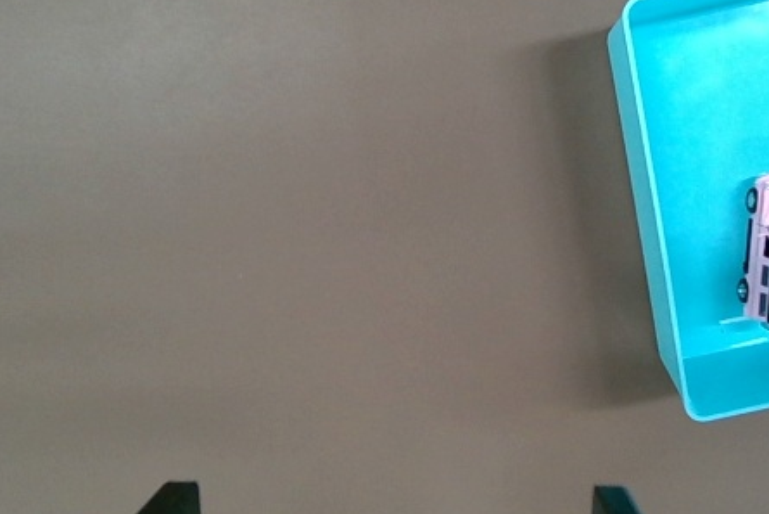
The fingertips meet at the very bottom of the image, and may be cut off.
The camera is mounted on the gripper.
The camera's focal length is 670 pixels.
[INFO] fingertip distance (the turquoise bin at pixel (650, 220)) (centimeters): 41
